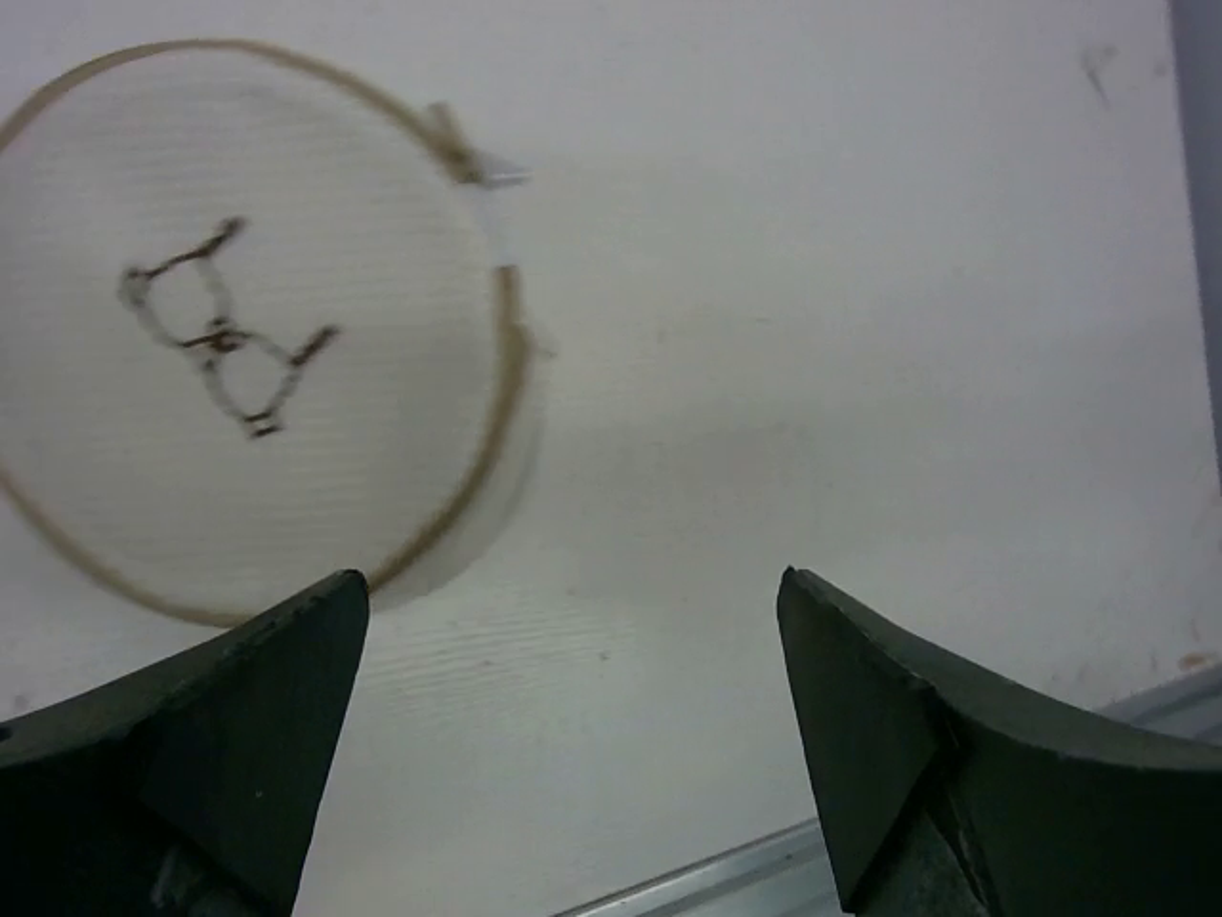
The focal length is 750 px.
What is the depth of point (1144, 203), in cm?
55.4
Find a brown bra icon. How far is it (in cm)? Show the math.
Position in the image: (222, 339)
Edge pixels: (178, 255), (295, 389)
Size in the image = √((295 − 178)² + (389 − 255)²) = 178 px
Real size ≈ 7.0 cm
Distance = focal length × real size / size in the image = 750 × 7.0 / 178 = 29.5 cm
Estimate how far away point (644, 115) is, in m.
0.390
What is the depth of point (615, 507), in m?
0.370
